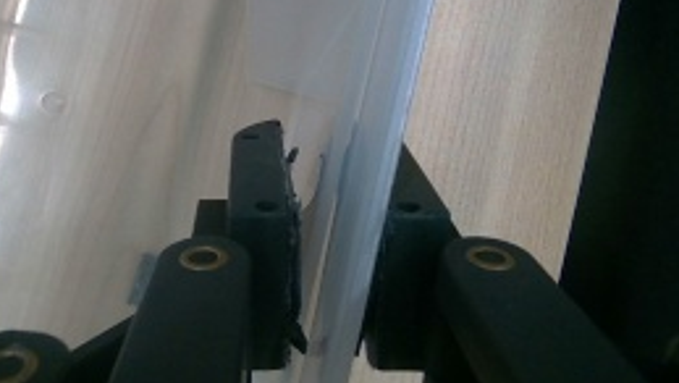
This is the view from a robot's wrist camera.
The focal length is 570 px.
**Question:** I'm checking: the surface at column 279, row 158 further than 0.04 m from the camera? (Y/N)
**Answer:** Y

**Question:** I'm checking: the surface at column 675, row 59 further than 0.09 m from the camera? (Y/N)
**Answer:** Y

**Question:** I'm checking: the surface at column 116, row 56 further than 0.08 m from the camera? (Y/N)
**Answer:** Y

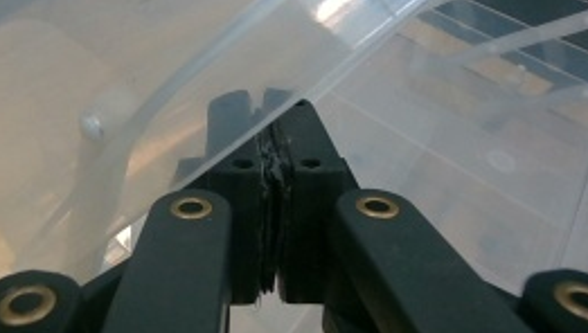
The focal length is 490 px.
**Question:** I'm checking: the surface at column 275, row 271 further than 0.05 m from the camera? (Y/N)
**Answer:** Y

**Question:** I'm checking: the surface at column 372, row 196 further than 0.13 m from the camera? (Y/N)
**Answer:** N

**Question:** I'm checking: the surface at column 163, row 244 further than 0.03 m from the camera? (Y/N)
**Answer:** Y

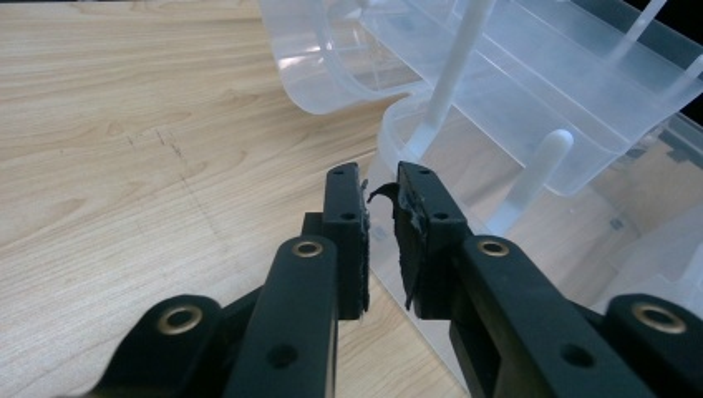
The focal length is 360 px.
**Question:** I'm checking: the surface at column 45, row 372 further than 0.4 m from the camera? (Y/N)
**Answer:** N

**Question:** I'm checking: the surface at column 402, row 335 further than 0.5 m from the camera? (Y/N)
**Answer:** N

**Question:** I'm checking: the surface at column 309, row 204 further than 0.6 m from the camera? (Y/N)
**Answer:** N

